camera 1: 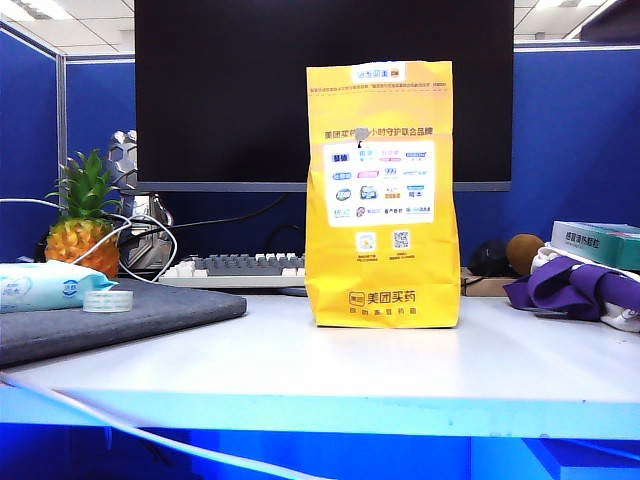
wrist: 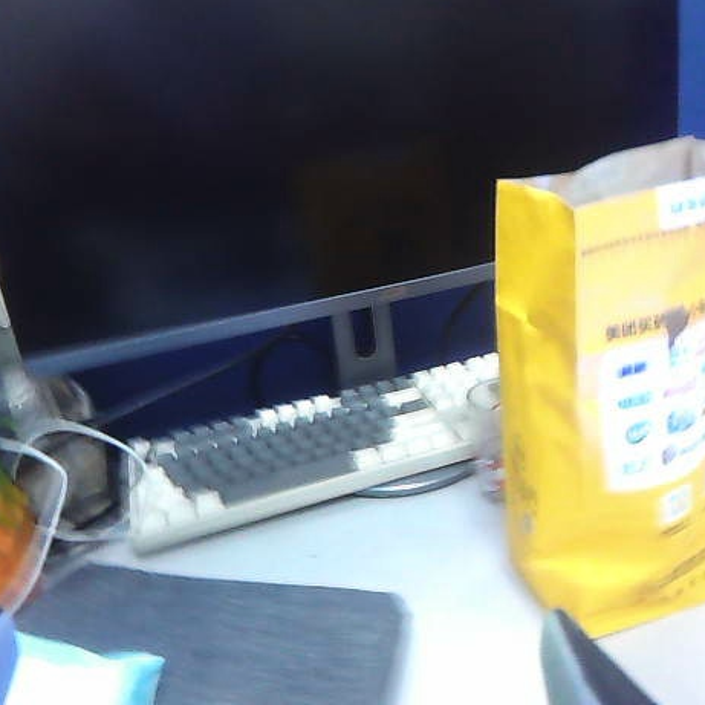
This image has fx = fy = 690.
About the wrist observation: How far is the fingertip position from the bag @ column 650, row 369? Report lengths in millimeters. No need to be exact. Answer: Roughly 324 millimetres.
